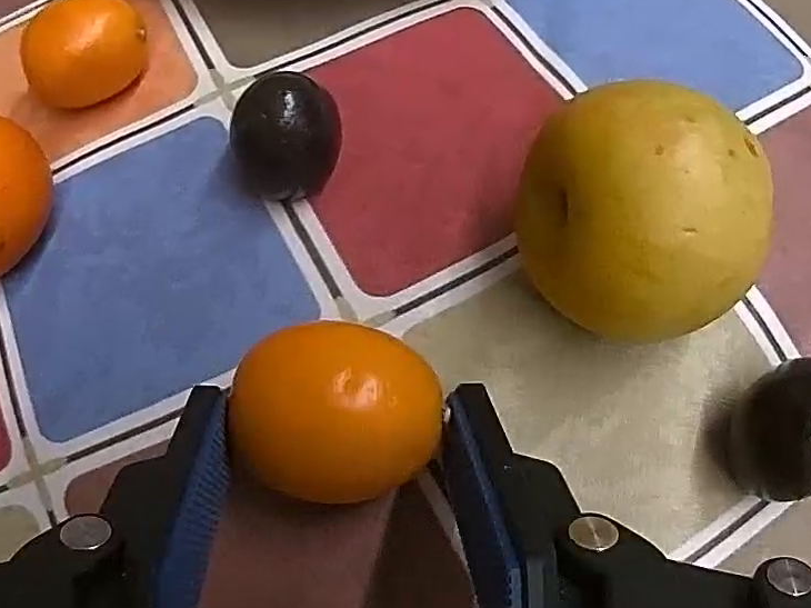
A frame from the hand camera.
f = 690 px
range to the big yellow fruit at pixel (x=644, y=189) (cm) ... 10.1
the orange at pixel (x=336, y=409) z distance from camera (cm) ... 10.6
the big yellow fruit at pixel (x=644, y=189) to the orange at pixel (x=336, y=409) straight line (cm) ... 6.0
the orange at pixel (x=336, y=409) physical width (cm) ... 3.6
